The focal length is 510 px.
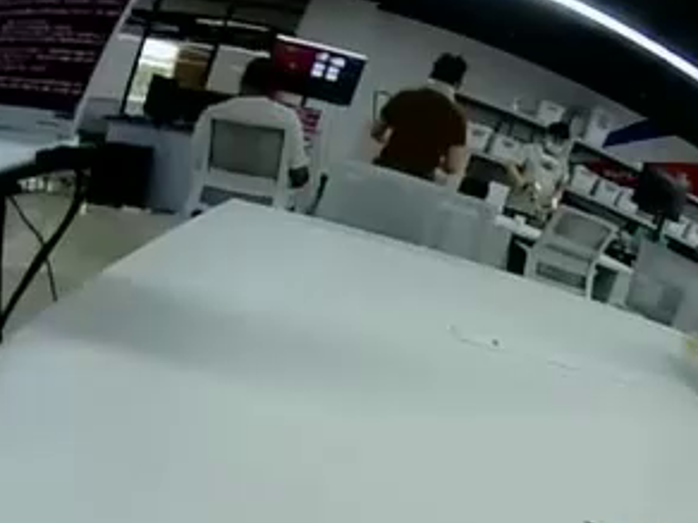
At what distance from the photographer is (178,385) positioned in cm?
36.7

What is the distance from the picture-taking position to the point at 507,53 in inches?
204.77

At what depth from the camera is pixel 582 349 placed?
74.3cm

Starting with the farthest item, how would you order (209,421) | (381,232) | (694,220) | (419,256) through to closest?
(694,220) → (381,232) → (419,256) → (209,421)

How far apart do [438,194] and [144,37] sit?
5213mm

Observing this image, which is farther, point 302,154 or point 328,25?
point 328,25

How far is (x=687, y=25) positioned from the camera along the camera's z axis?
9.608 ft

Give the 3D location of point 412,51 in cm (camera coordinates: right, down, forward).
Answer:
(54.4, -235.4, 529.5)

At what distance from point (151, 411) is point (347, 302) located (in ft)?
1.193

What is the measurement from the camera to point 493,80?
17.350ft

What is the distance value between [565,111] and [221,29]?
4.000 meters

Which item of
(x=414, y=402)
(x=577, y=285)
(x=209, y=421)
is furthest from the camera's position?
(x=577, y=285)

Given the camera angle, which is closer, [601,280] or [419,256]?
[419,256]

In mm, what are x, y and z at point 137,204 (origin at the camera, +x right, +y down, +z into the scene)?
(-1913, -577, 4231)

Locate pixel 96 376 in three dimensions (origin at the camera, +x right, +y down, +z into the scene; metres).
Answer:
(-0.200, 0.073, 0.350)

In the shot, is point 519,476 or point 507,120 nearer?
point 519,476

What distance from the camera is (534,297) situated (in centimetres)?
103.3

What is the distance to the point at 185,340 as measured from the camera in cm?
44.0

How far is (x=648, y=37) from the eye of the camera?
339.4 cm

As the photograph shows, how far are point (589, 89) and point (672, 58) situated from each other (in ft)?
5.926

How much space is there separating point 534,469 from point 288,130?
2.127 m

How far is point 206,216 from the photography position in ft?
3.136

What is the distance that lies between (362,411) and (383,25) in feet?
18.348
